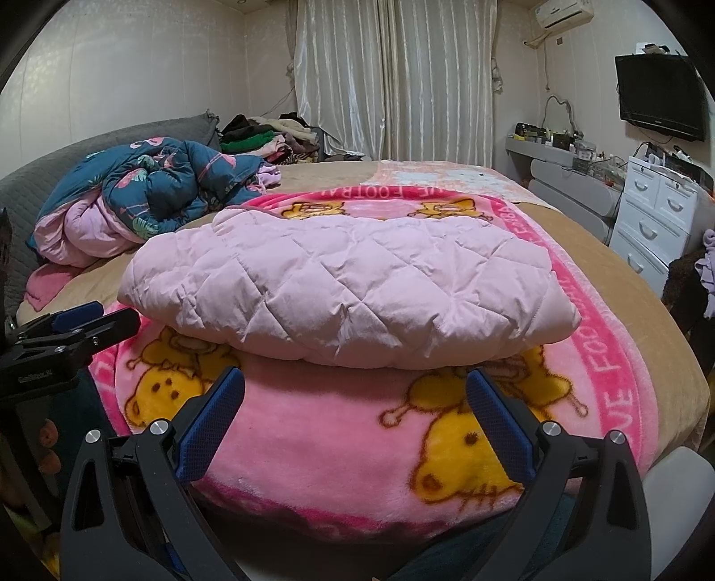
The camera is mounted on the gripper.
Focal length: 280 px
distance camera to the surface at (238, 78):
217 cm
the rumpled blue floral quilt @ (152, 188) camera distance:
76 cm
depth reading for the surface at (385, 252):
30 cm
